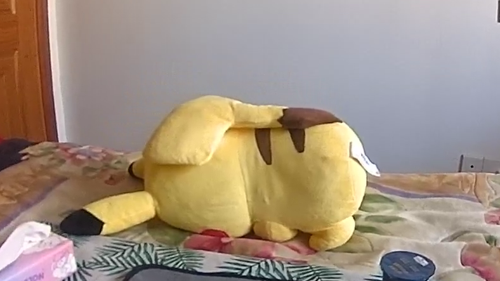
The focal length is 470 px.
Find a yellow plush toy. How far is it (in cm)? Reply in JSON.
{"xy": [227, 165], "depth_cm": 74.5}
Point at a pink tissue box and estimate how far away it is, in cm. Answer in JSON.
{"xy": [51, 260], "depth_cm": 56.4}
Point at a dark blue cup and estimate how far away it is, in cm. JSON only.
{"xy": [407, 271], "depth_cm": 52.6}
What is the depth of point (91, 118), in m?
1.949
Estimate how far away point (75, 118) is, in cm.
196.8
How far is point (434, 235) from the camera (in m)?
0.783
